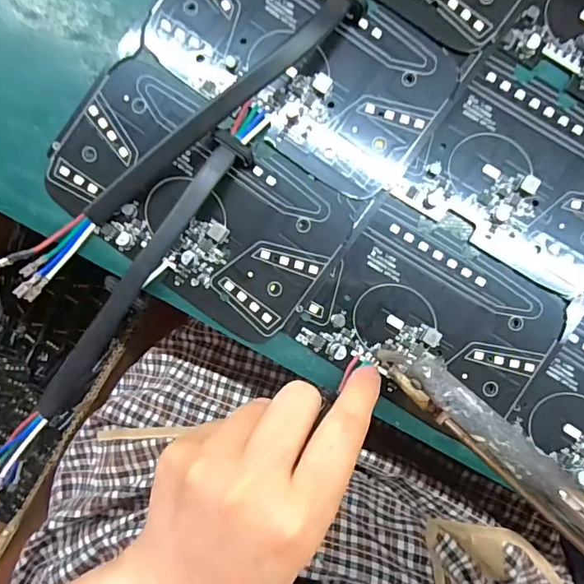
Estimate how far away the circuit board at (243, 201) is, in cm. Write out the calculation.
Endpoints: (90, 100), (332, 256)
Real span ~ 12.8 cm
Span in the image = sqrt((332 - 90)**2 + (256 - 100)**2) = 288 px
Focal length ~ 470 px
Depth = focal length * real span / span in the image = 470 * 12.8 / 288 = 20.9 cm
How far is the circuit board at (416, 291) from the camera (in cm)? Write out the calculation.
Endpoints: (333, 262), (529, 380)
Real span ~ 10.3 cm
Span in the image = sqrt((529 - 333)**2 + (380 - 262)**2) = 229 px
Depth = focal length * real span / span in the image = 470 * 10.3 / 229 = 21.1 cm
